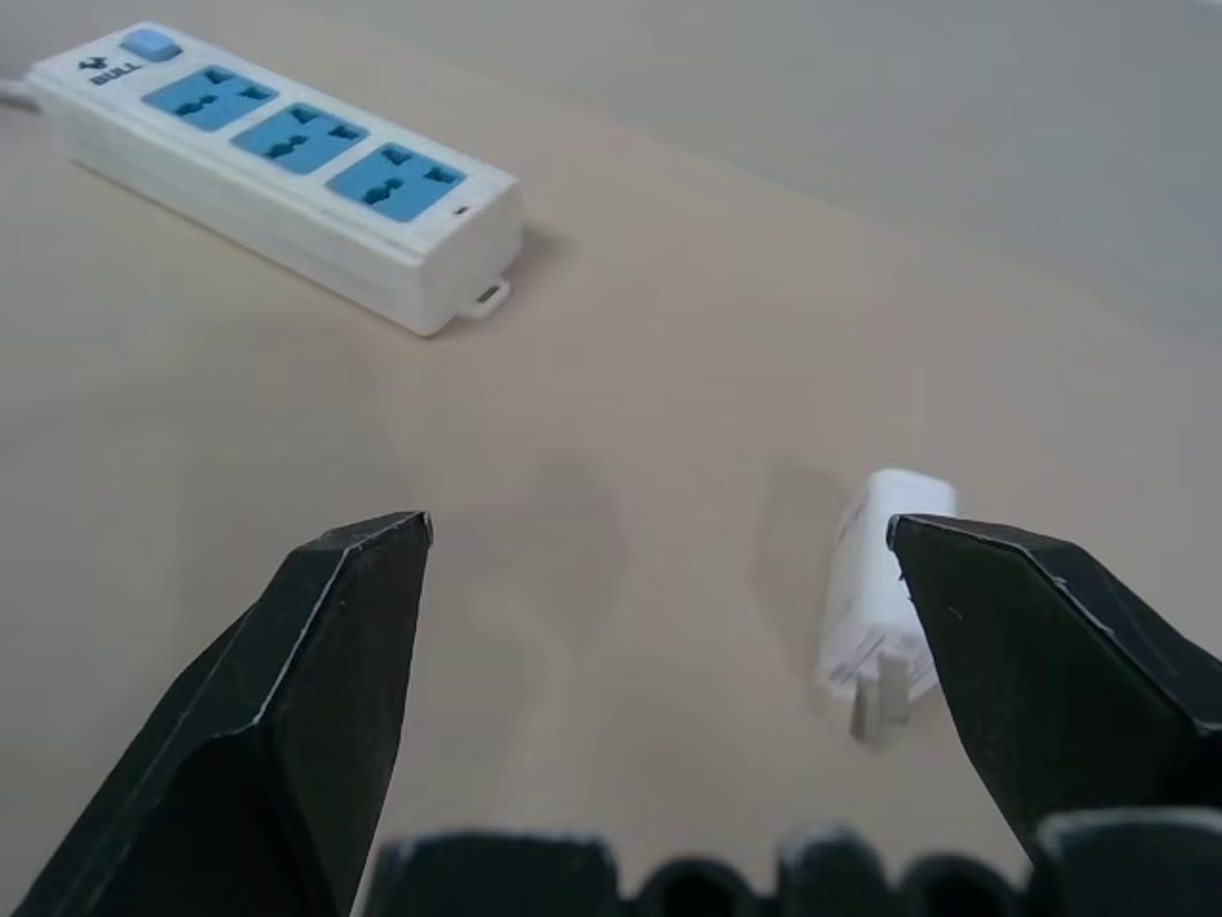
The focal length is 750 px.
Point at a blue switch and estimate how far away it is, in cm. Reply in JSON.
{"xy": [155, 46], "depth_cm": 27.6}
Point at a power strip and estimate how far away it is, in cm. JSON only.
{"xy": [396, 220], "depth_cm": 23.5}
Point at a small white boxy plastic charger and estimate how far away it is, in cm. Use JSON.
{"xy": [875, 663], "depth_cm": 17.1}
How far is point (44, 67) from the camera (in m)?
0.27
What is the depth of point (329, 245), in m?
0.24
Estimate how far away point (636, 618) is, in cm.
19.5
